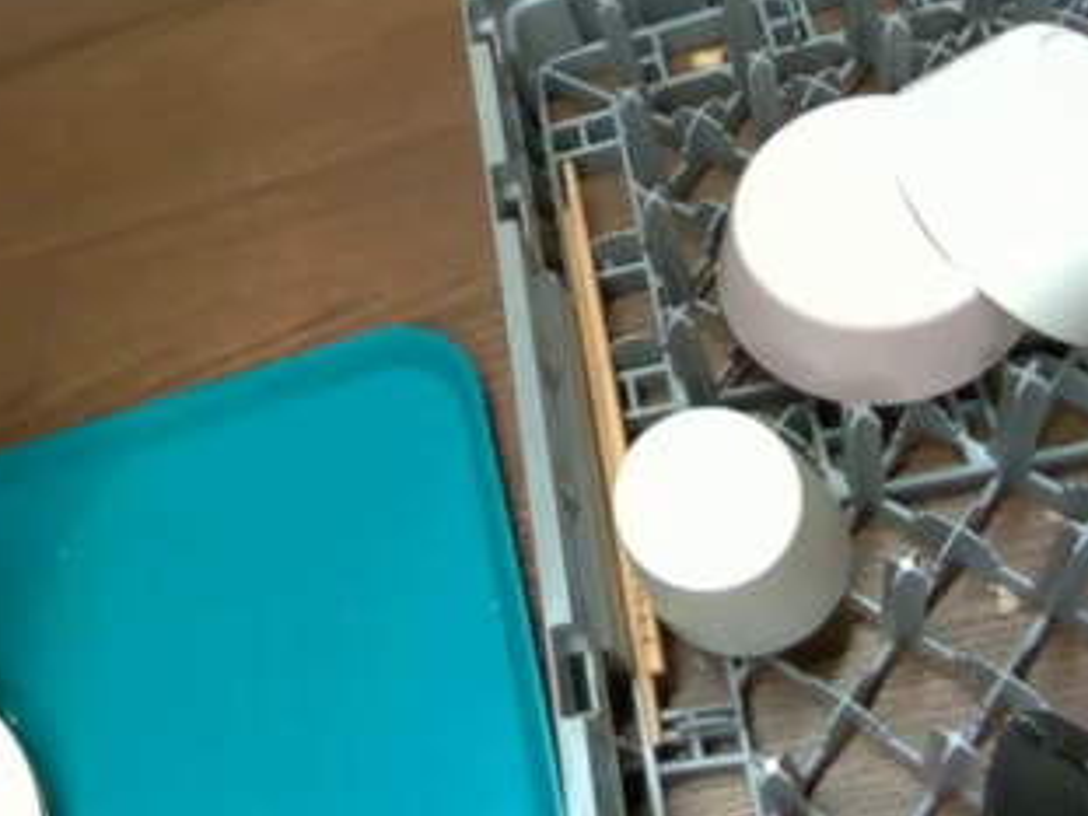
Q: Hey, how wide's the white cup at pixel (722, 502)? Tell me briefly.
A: I'd estimate 61 mm.
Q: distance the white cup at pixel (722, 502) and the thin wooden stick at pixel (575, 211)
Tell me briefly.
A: Straight line: 223 mm.
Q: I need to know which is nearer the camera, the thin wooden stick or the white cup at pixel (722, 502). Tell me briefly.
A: The white cup is closer to the camera.
